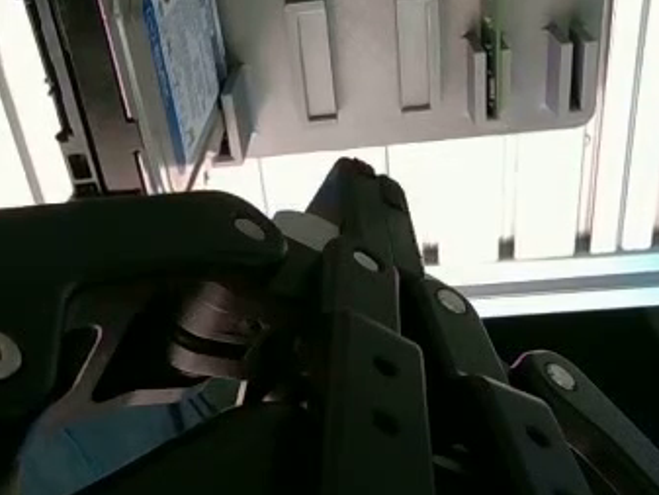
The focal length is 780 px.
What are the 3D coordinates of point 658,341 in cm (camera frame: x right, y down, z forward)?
(56.1, 16.1, 133.2)

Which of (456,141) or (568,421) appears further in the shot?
(456,141)

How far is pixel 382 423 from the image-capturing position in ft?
0.279

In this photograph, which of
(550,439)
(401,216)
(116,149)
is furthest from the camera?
(116,149)

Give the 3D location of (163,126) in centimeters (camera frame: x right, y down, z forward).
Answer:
(-5.1, -3.7, 23.7)

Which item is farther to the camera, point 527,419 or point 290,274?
point 290,274

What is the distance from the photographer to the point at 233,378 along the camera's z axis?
0.373 feet

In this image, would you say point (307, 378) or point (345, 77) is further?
point (345, 77)

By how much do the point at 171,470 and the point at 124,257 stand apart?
0.031 m

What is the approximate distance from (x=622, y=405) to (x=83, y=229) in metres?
1.263

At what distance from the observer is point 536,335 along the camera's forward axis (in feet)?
4.569

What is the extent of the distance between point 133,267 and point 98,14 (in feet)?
0.401

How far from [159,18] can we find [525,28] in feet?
0.570

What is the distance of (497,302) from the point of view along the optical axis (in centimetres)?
42.8

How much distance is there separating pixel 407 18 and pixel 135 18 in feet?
0.503

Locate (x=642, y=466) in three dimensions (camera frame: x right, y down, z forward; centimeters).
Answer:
(4.2, 2.9, 10.4)

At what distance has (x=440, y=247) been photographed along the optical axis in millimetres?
411

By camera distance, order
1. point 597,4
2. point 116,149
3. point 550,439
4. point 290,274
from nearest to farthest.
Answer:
point 550,439, point 290,274, point 116,149, point 597,4

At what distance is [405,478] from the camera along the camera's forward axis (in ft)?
0.256

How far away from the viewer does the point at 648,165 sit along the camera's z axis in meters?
0.385

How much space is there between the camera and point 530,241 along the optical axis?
0.409m

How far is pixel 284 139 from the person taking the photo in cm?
36.9
